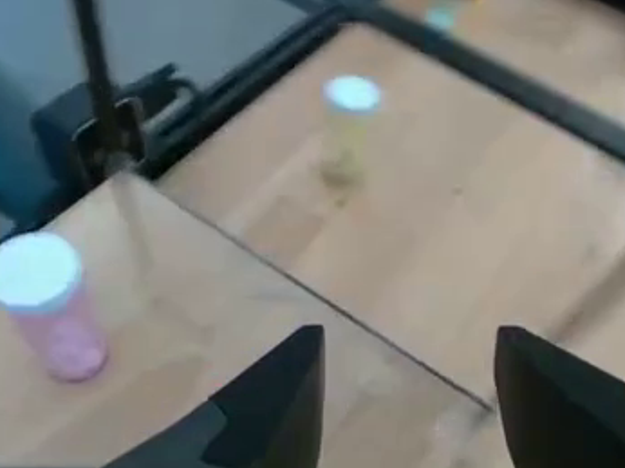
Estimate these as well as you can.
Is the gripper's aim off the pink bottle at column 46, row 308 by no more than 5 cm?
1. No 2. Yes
1.
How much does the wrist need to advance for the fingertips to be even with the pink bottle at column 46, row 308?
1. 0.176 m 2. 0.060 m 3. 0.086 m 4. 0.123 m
2.
